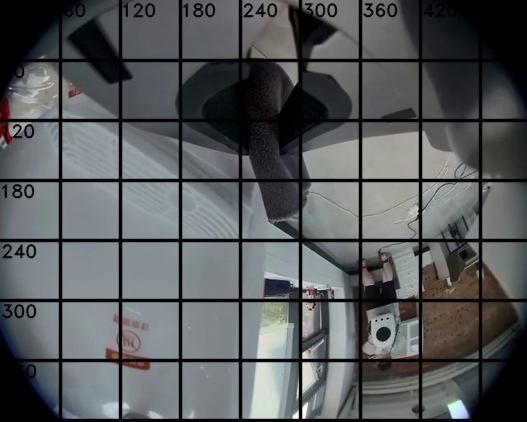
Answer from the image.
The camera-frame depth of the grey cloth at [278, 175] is 3.8 inches.
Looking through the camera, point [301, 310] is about 40.8 inches away.
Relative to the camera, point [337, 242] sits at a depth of 44.3 inches.
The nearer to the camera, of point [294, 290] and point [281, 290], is point [281, 290].
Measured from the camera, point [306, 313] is 52.0 inches away.
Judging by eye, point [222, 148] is 3.4 inches from the camera.
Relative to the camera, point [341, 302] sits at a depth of 57.3 inches.
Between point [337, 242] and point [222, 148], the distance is 53.1 inches.
